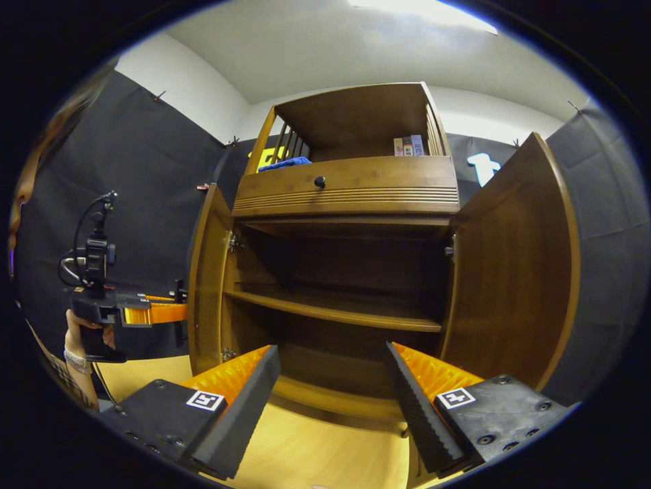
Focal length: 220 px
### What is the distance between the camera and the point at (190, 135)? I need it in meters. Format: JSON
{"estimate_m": 0.946}

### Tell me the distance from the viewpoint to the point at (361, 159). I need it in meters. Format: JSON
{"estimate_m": 0.460}

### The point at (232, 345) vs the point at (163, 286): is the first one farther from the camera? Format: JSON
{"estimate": false}

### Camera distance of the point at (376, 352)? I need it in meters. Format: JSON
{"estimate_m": 0.660}

